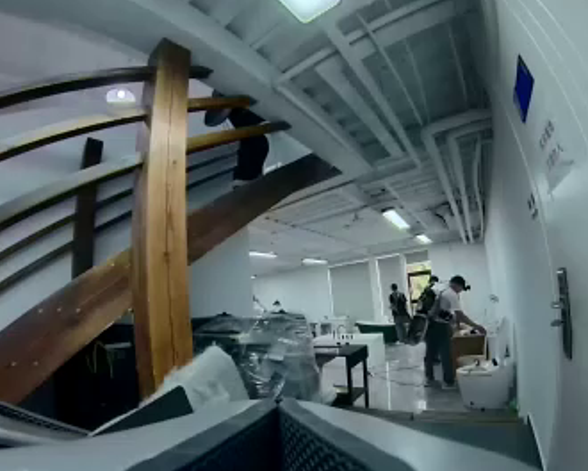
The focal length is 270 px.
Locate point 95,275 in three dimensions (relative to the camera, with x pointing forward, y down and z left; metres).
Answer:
(0.748, 0.118, 0.650)

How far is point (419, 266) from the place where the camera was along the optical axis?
4861 mm

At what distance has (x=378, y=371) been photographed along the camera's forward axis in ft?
14.215

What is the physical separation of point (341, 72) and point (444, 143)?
1.205 metres

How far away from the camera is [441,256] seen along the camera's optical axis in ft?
16.285

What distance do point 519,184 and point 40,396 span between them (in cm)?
285.3

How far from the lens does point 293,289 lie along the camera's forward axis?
17.568 feet

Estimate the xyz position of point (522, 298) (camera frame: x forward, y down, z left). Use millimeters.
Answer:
(1829, 466, -1899)

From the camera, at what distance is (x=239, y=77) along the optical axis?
54.01 inches

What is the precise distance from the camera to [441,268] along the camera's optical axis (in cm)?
492.1

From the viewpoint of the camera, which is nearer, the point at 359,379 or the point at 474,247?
the point at 359,379

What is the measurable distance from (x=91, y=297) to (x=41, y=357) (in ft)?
0.811

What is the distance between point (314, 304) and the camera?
5.262m

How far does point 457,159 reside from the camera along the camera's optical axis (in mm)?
2244

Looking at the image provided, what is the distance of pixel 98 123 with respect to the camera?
0.780 metres

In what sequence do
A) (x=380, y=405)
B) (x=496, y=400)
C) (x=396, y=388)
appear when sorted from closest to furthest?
1. (x=496, y=400)
2. (x=380, y=405)
3. (x=396, y=388)

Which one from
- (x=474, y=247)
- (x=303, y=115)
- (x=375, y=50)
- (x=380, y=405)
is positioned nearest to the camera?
(x=375, y=50)

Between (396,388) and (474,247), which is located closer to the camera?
(396,388)

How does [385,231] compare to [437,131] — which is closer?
[437,131]

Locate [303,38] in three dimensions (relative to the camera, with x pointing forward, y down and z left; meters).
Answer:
(1.396, -1.130, -0.067)

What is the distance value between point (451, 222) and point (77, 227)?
5.200m

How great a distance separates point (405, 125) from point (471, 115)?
27.40 inches

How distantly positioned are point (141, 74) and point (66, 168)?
1.473 meters
